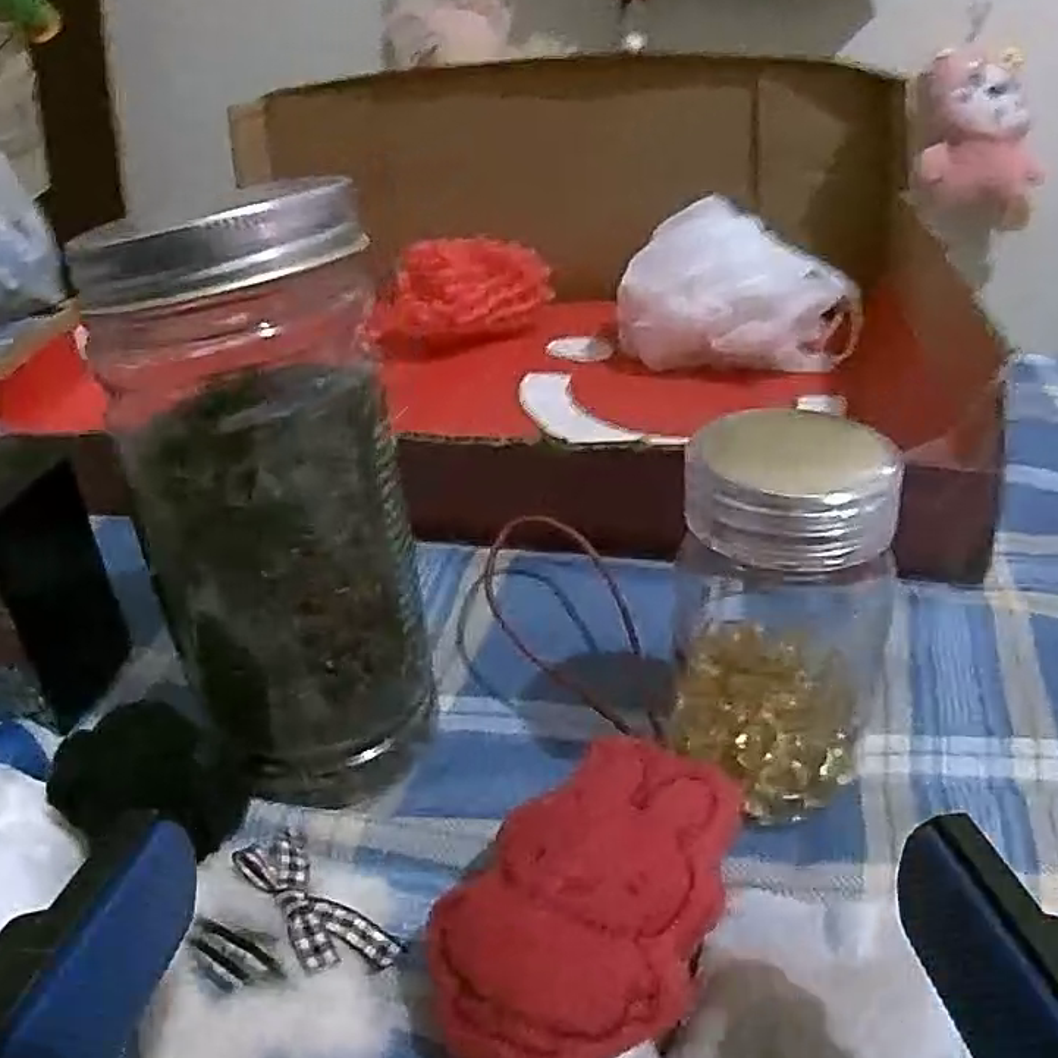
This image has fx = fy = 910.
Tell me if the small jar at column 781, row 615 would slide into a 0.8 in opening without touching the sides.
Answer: no
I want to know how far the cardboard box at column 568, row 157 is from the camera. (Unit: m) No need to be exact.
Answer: Looks like 0.46 m.
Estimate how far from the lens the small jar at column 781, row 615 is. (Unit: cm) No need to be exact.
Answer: Roughly 16 cm.
